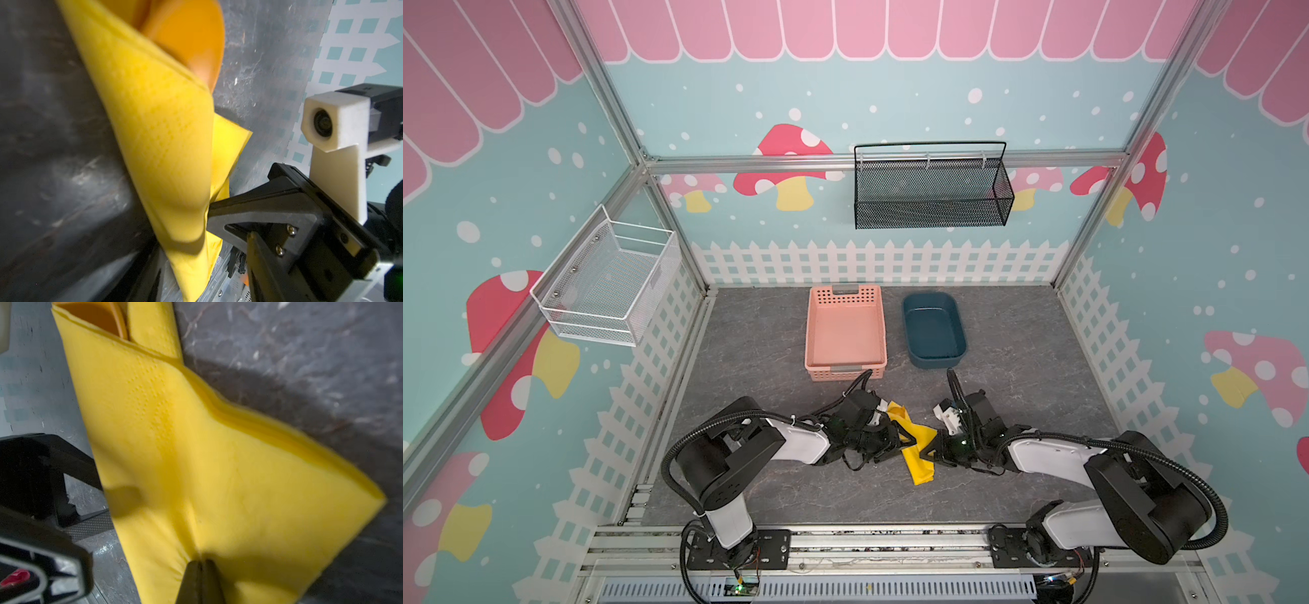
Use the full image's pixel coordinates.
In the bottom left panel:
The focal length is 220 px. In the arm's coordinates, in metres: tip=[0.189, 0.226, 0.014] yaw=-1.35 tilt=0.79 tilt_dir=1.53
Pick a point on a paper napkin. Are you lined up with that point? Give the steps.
Paper napkin: at (199, 453)
Going straight down, the gripper lands at: (208, 568)
Offset right in the picture ~ 0.005 m (measured parallel to the ground, though from here the point appears left of the landing spot)
Offset up in the picture ~ 0.053 m
Picture right, in the arm's axes = (cos(yaw), sin(yaw)) = (cos(-1.35), sin(-1.35)) = (0.219, -0.976)
Picture up, in the arm's axes = (-sin(yaw), cos(yaw)) = (0.976, 0.219)
Move = offset right * picture right + offset up * picture up = 0.005 * (0.219, -0.976) + 0.053 * (0.976, 0.219) = (0.053, 0.007) m
Target = tip + move = (0.189, 0.226) + (0.053, 0.007) = (0.242, 0.233) m
Length of the move = sqrt(0.053**2 + 0.007**2) = 0.053 m
Lined up (within 0.02 m)? 0.053 >= 0.02, so no
